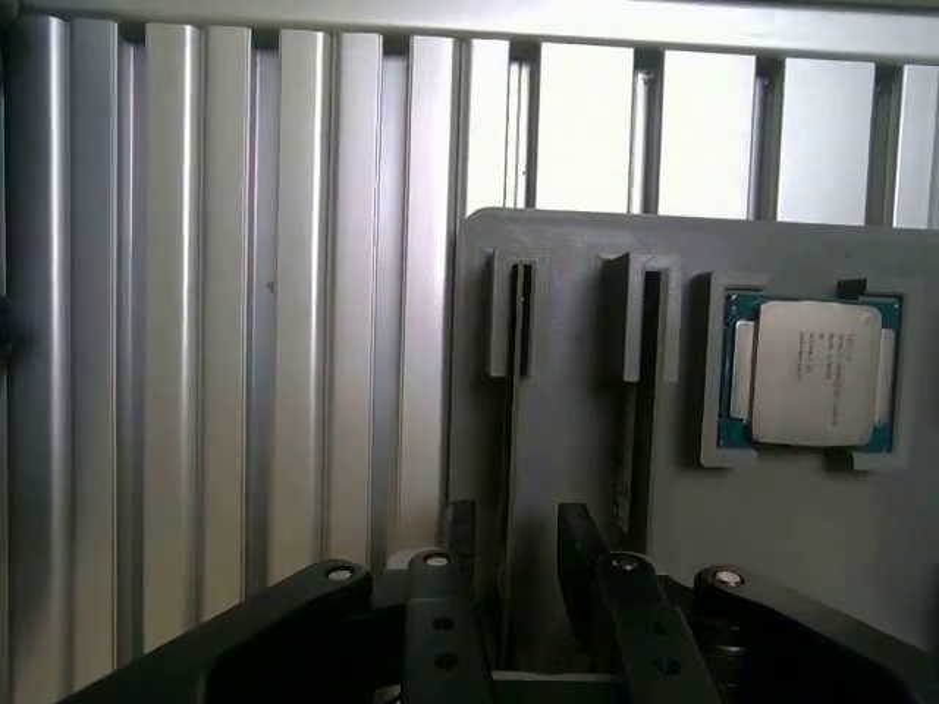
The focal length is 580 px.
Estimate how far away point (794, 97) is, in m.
0.185
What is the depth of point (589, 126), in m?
0.182
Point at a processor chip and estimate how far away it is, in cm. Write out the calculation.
Location: (816, 355)
Edges: (810, 444), (821, 303)
Span in pixels = sqrt((821 - 810)**2 + (444 - 303)**2) = 141 px
Physical span ~ 4.2 cm
Distance from the camera = focal length * physical span / span in pixels = 580 * 4.2 / 141 = 17.3 cm
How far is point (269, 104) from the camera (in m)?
0.181
